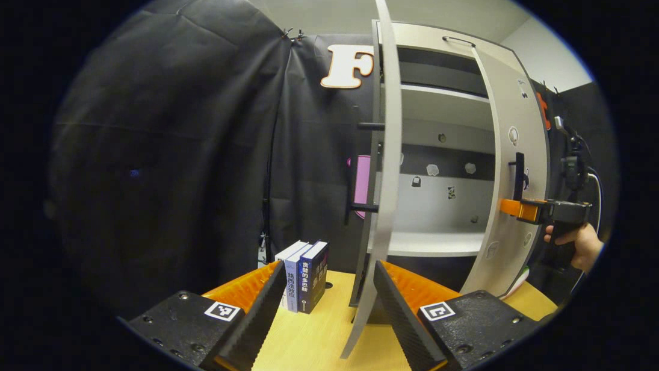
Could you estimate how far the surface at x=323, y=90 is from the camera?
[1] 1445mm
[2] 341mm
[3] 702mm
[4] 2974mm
[3] 702mm
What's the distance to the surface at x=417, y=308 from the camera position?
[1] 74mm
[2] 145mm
[1] 74mm
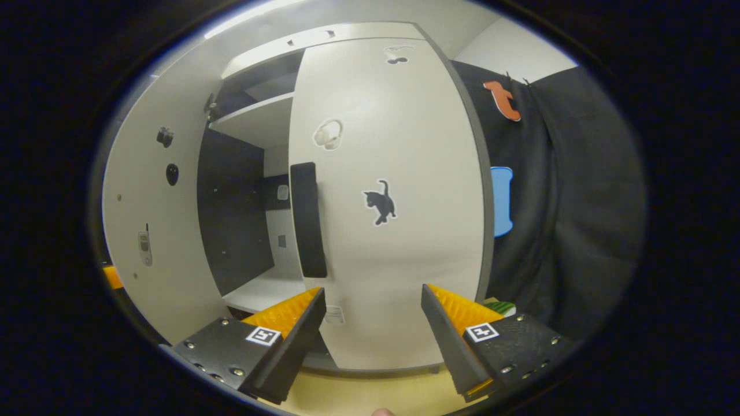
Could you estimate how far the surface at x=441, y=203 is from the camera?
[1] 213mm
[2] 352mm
[1] 213mm
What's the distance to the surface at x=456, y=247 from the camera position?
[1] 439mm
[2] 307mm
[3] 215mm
[3] 215mm
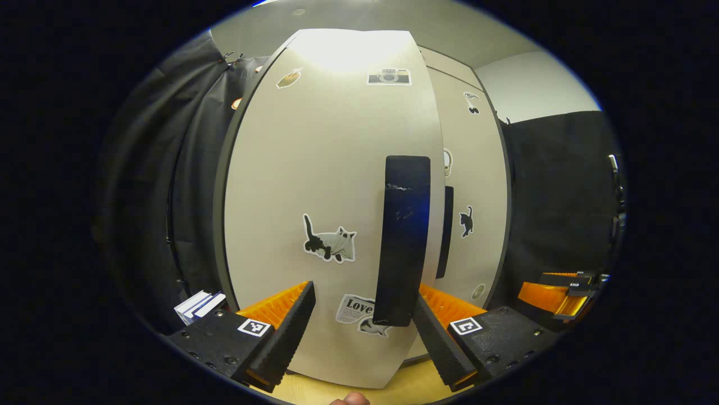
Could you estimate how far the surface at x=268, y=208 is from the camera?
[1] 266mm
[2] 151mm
[2] 151mm
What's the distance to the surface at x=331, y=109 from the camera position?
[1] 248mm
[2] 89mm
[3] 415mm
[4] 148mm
[4] 148mm
